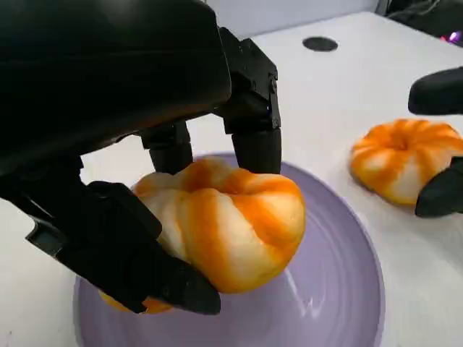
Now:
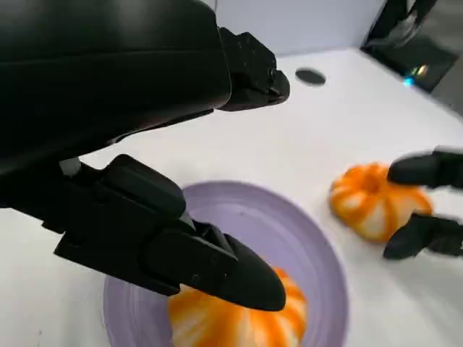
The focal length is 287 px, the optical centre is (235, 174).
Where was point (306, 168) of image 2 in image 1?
[319, 135]
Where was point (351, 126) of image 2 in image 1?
[371, 86]
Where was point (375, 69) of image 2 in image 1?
[394, 27]
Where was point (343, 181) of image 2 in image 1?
[365, 142]
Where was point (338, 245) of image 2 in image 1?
[364, 215]
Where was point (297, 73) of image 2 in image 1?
[304, 42]
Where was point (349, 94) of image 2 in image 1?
[366, 55]
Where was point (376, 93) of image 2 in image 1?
[398, 50]
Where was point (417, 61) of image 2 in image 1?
[448, 26]
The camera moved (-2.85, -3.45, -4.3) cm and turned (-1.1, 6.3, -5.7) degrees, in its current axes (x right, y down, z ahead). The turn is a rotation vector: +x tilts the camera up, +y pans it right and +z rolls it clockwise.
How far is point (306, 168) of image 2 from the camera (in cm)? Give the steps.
In image 1: (319, 135)
Lens distortion: small
Without the rotation = (319, 135) rotated by (1.1, -6.3, 5.7) degrees = (289, 137)
Disparity in y = 137 − 168 = -31 px
Pixels from centre = 137 − 174 = -37 px
Depth = (focal length × move down − pixels from centre × move ahead) / disparity = (287 × (-3.45) − (-37) × (-4.3)) / (-31) = (-990.15 − 159.1) / (-31) = -1149.25 / (-31) = 37.1 cm
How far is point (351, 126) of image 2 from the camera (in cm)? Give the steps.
In image 1: (371, 86)
Lens distortion: small
Without the rotation = (371, 86) rotated by (1.1, -6.3, 5.7) degrees = (343, 96)
Disparity in y = 96 − 126 = -30 px
Pixels from centre = 96 − 174 = -78 px
Depth = (focal length × move down − pixels from centre × move ahead) / disparity = (287 × (-3.45) − (-78) × (-4.3)) / (-30) = (-990.15 − 335.4) / (-30) = -1325.55 / (-30) = 44.2 cm
